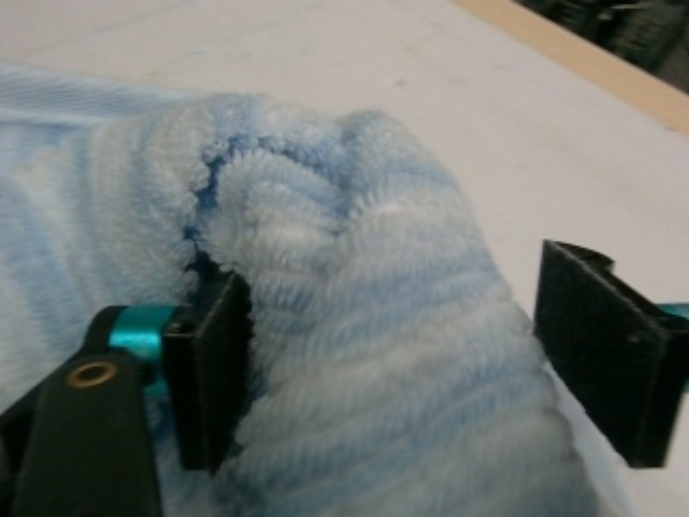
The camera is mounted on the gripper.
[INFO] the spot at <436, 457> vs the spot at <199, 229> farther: The spot at <199, 229>
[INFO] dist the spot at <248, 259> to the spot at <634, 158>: 22 centimetres
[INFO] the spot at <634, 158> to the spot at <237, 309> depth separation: 15 centimetres
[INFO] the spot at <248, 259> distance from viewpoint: 9 centimetres
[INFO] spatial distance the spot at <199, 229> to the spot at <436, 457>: 7 centimetres
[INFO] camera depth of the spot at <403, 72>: 27 centimetres
